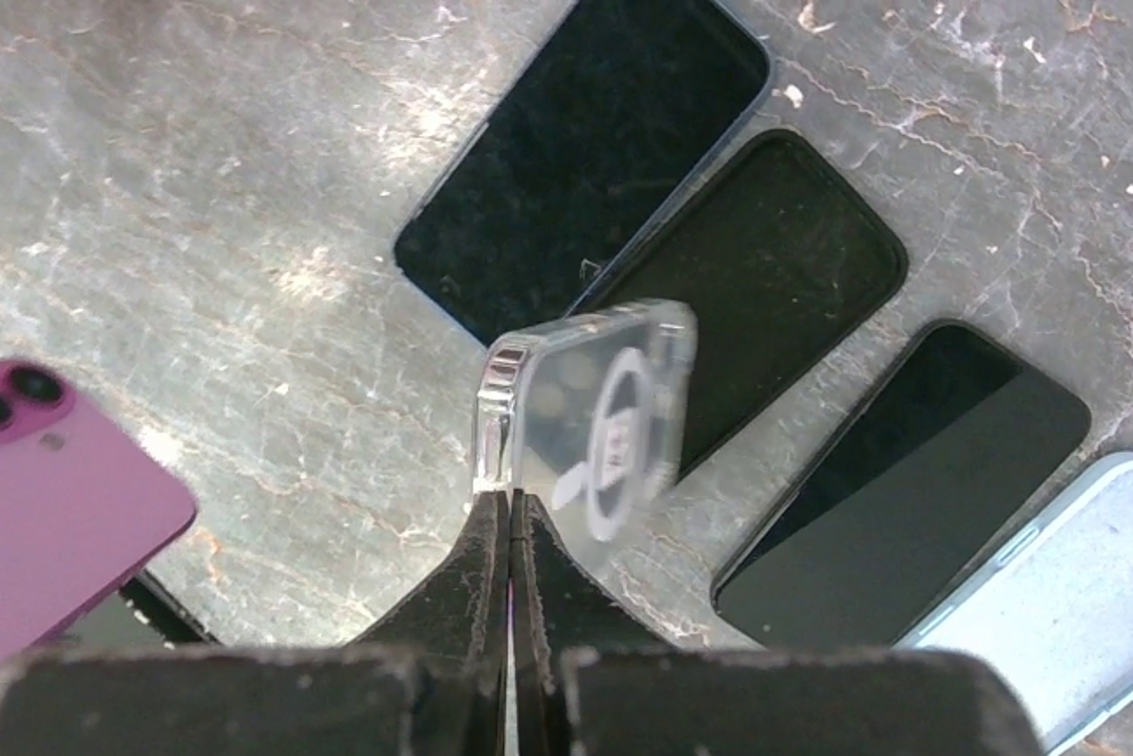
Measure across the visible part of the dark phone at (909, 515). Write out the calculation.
Real size ≈ 7.3 cm
Opposite edges: (828, 445), (967, 565)
Size in the image = √((967 − 828)² + (565 − 445)²) = 184 px
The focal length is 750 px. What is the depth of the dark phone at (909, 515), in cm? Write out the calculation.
Depth = focal length × real size / size in the image = 750 × 7.3 / 184 = 29.8 cm
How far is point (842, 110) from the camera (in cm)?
26.3
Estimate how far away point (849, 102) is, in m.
0.26
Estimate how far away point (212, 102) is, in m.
0.30
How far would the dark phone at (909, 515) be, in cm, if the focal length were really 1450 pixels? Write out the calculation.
Depth = focal length × real size / size in the image = 1450 × 7.3 / 184 = 57.5 cm
